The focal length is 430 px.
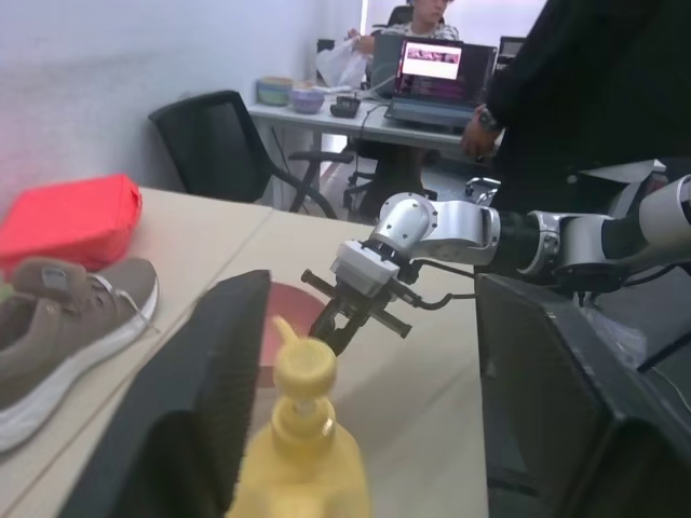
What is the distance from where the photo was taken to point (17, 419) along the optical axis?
0.376 meters

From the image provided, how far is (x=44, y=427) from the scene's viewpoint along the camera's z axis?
0.390 m

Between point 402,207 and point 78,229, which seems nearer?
point 402,207

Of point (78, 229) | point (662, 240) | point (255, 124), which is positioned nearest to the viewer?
point (662, 240)

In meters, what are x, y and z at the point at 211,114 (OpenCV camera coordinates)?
(-0.366, -0.397, 1.149)

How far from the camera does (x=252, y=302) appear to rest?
84 mm

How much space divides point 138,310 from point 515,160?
802mm

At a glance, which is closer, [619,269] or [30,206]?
[619,269]

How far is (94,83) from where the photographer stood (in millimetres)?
805

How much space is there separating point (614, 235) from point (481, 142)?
62.1 centimetres

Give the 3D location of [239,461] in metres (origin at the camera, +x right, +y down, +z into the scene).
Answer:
(-0.020, 0.038, 0.080)

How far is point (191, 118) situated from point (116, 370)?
800 mm

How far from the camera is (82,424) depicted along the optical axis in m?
0.394

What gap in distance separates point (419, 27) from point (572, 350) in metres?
1.874

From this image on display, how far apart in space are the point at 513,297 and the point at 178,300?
0.542 m

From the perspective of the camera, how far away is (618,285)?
15.30 inches

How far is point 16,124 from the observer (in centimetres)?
68.0

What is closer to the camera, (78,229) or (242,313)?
(242,313)

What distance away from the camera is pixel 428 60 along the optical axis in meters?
1.462

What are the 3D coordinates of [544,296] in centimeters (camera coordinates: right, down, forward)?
(3.8, 0.7, 8.1)

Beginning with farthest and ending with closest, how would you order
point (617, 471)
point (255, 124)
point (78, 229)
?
point (255, 124) → point (78, 229) → point (617, 471)

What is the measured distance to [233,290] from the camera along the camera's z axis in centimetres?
8.6

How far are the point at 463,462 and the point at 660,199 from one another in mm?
284
